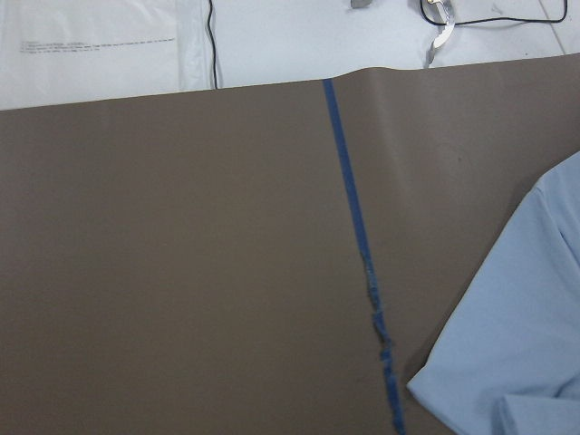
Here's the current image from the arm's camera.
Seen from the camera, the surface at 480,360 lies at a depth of 0.37 m.
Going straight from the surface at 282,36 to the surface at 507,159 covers 0.35 m.
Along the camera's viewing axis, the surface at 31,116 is 0.42 m out.
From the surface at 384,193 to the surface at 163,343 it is 0.25 m.
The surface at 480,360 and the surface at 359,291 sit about 0.12 m from each other.
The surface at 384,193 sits 0.42 m from the camera.
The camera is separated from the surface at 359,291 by 0.39 m.
